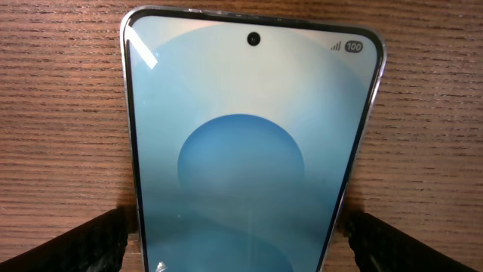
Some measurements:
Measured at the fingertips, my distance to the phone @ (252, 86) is 5.4 centimetres.
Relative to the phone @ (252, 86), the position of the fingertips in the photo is lower.
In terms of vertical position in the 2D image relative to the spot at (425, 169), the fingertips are further down.
